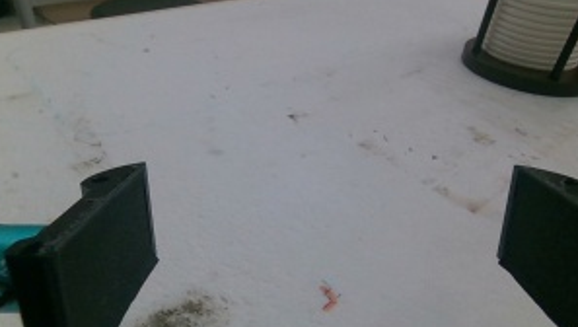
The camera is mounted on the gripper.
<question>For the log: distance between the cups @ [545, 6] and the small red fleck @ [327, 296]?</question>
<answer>28.1 cm</answer>
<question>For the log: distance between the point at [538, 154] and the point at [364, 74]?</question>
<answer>13.6 cm</answer>
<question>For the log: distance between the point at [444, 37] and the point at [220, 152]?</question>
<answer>29.4 cm</answer>
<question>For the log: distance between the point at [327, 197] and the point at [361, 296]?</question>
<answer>5.9 cm</answer>
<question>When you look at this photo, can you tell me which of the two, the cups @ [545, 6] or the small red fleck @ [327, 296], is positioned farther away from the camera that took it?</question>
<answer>The cups</answer>
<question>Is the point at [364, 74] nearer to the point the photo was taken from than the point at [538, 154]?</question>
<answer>No</answer>
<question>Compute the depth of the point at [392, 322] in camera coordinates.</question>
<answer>14.9 cm</answer>
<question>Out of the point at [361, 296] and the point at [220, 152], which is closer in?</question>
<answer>The point at [361, 296]</answer>
